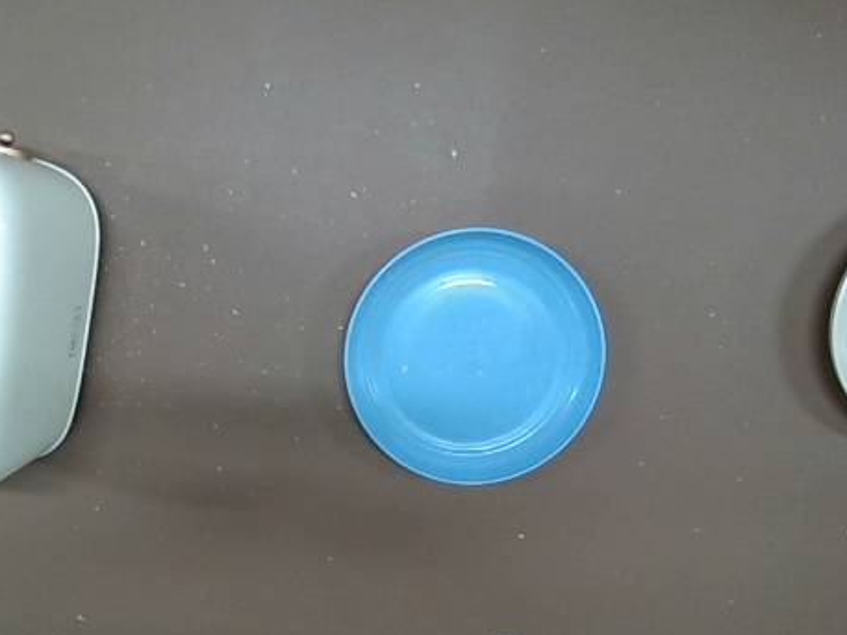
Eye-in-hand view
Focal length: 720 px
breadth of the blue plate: 7.8 in
